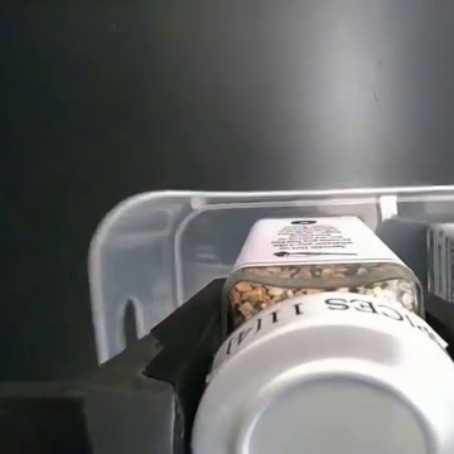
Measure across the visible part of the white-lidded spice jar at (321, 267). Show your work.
Real span ≈ 3.7 cm
Edge pixels: (231, 273), (403, 263)
Span in pixels = √((403 - 231)² + (273 - 263)²) = 172 px
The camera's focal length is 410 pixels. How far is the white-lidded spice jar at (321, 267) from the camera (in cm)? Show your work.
Distance from the camera = focal length × real span / span in pixels = 410 × 3.7 / 172 = 8.8 cm
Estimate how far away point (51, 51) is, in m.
0.202
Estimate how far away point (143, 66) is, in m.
0.204
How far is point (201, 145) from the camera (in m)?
0.209
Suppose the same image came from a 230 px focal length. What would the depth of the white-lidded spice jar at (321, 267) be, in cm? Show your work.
Distance from the camera = focal length × real span / span in pixels = 230 × 3.7 / 172 = 4.9 cm
